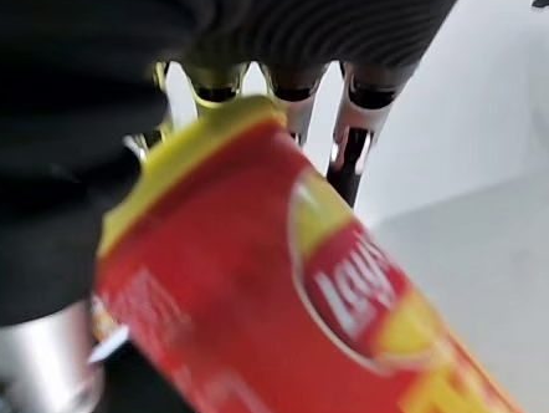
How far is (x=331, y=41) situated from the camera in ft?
0.270

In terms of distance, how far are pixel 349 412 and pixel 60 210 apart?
56 mm

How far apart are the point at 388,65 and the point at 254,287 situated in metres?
0.061

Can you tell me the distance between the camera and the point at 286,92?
12.3 cm

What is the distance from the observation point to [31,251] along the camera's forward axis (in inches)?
2.01

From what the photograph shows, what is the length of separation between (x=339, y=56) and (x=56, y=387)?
0.086 meters

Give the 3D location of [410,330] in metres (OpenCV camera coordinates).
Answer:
(0.026, 0.023, 0.073)

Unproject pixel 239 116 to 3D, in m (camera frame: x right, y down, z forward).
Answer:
(-0.007, -0.018, 0.081)

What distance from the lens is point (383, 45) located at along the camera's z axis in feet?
0.286

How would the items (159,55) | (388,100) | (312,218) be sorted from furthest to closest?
(388,100) > (312,218) > (159,55)

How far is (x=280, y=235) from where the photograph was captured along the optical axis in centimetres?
7.4

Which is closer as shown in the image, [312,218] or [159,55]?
[159,55]

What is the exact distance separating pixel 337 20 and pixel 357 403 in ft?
0.222

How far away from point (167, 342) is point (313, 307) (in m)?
0.028

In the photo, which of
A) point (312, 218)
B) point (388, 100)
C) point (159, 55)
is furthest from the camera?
point (388, 100)

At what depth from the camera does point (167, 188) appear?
0.075 meters

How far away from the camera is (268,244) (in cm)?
7.3

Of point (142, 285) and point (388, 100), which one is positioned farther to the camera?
point (388, 100)

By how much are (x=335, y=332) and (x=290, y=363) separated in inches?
0.40

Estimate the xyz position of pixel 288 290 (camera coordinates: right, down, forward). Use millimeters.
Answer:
(3, 15, 71)

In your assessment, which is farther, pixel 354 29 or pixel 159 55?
pixel 354 29

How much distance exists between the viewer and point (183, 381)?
68 mm

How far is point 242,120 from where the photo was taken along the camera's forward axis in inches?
3.20
